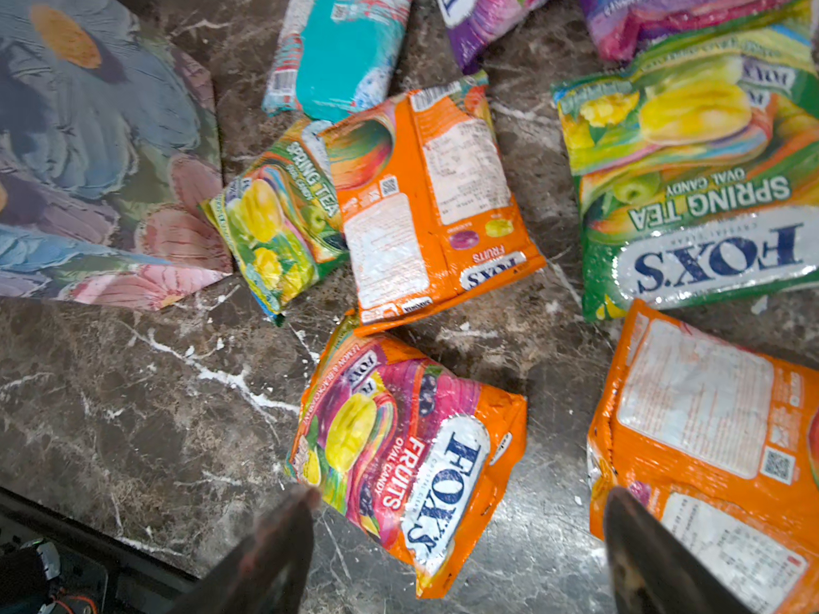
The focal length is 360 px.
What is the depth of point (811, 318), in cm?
19.3
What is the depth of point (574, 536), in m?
0.22
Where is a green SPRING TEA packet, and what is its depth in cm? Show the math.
Location: (712, 171)
Endpoints: (674, 36), (736, 297)
Apparent size = sqrt((736 - 674)^2 + (297 - 36)^2) = 268 px
True size ≈ 14.6 cm
Depth = focal length * true size / apparent size = 360 * 14.6 / 268 = 19.6 cm
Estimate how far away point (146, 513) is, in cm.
34.0
